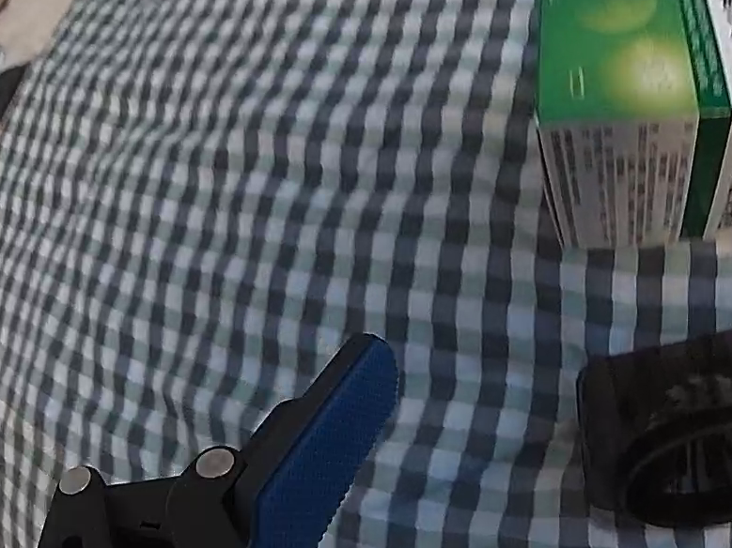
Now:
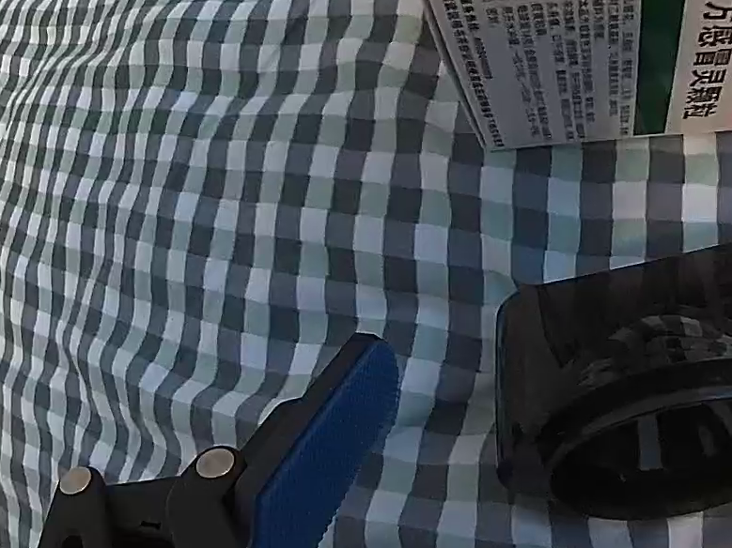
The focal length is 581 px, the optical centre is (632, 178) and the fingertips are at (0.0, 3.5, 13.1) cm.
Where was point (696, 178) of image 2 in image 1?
[726, 274]
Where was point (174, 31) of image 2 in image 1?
[274, 126]
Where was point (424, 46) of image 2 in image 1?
[508, 162]
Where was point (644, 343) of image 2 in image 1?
[690, 394]
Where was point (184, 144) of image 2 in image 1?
[292, 228]
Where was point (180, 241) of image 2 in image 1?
[292, 311]
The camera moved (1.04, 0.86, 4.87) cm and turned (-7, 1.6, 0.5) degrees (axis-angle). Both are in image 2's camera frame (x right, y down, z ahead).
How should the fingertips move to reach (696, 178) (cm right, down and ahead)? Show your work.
Match in image 1: (726, 274)
Lens distortion: too large to triangulate
Depth ~ 15.5 cm
Right of the camera = (x - centre x) * depth / focal length = (696 - 632) * 15.5 / 581 = 1.7 cm
Down from the camera = (y - centre y) * depth / focal length = (178 - 178) * 15.5 / 581 = 0.0 cm
From the fingertips = (right, down, depth) - fingertips = (1.7, 0.0, 15.5) - (0.0, 3.5, 13.1) = (1.7, -3.5, 2.4) cm
Between the fingers? no
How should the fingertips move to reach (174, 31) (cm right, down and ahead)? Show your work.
Match in image 1: (274, 126)
Lens distortion: too large to triangulate
Depth ~ 17.5 cm
Right of the camera ~ -18.6 cm
Down from the camera ~ -6.0 cm
From the fingertips = (right, down, depth) - fingertips = (-18.6, -6.0, 17.5) - (0.0, 3.5, 13.1) = (-18.6, -9.5, 4.4) cm
Between the fingers? no
